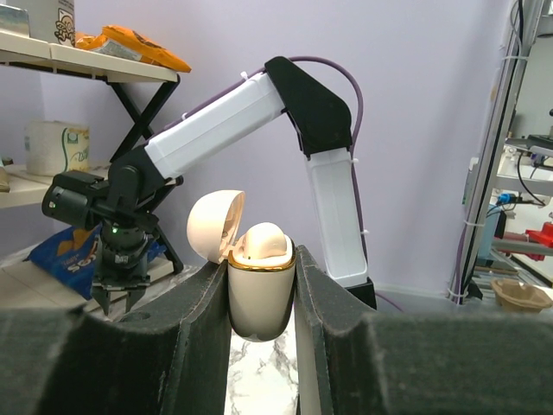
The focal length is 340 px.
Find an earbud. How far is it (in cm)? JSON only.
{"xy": [263, 241], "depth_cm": 11.6}
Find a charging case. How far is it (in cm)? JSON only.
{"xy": [260, 283], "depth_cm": 10.1}
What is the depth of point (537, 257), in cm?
115.8
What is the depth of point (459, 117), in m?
0.696
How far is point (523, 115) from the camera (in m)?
3.783
